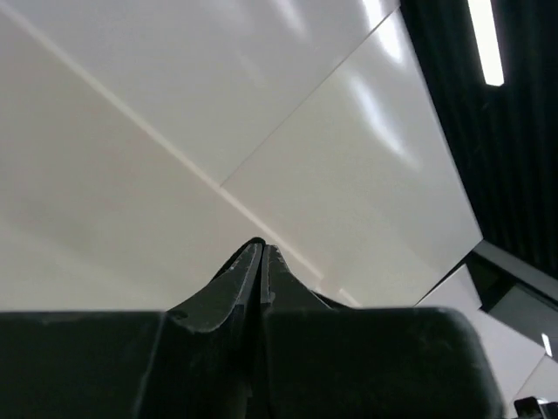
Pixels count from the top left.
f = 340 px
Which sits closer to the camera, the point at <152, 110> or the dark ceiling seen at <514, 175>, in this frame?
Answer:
It's the point at <152, 110>.
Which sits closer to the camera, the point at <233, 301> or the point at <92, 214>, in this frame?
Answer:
It's the point at <233, 301>.
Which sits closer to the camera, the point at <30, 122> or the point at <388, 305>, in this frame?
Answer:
It's the point at <30, 122>.
